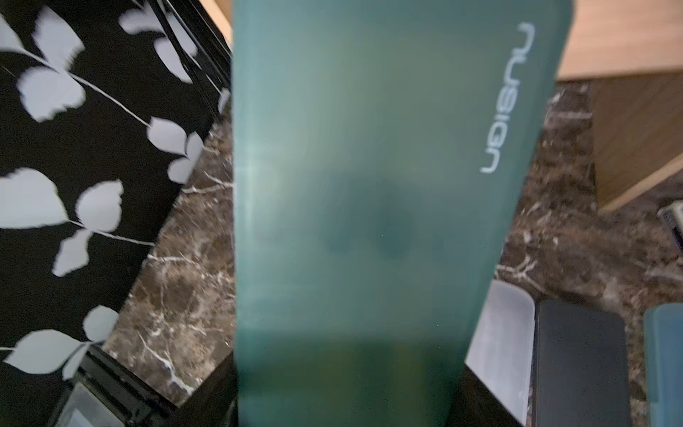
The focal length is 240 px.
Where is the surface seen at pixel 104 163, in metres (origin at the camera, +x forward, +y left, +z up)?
(0.493, 0.482, 0.108)

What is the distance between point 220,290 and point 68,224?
318 mm

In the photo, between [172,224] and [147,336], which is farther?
[172,224]

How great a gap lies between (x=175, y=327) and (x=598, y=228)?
0.686m

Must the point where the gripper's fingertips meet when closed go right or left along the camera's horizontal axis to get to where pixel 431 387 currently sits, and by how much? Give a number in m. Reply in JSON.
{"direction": "right", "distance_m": 0.026}

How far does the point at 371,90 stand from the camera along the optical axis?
0.159 feet

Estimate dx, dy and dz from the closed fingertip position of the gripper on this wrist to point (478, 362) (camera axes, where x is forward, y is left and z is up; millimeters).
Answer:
(192, -168, -109)

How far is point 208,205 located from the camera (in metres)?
0.549

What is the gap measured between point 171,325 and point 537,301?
60.4 centimetres

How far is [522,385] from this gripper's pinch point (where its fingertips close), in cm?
29.6

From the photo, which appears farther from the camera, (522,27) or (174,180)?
(174,180)

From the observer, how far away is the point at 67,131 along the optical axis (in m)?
0.440

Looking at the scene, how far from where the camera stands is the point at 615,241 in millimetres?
292

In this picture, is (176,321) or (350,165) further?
(176,321)

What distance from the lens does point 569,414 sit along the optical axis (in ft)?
0.778

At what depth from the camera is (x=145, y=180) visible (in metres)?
0.561

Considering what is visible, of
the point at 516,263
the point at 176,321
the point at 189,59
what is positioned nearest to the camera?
the point at 516,263

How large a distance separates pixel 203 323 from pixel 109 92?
18.55 inches

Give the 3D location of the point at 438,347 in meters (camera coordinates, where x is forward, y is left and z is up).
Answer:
(0.063, -0.026, -0.031)

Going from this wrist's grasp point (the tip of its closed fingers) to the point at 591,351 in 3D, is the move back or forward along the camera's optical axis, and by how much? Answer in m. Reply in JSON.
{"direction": "forward", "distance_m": 0.152}

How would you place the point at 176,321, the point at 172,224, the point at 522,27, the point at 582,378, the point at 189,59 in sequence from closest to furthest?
the point at 522,27 → the point at 582,378 → the point at 176,321 → the point at 172,224 → the point at 189,59

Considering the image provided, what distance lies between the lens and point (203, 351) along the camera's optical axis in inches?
16.64

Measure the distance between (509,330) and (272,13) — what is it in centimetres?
36.4

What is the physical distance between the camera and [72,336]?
0.490 metres

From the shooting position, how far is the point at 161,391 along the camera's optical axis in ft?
1.382

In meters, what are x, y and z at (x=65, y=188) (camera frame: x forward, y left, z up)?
(0.450, 0.513, 0.056)

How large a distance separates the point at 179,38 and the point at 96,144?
0.305 meters
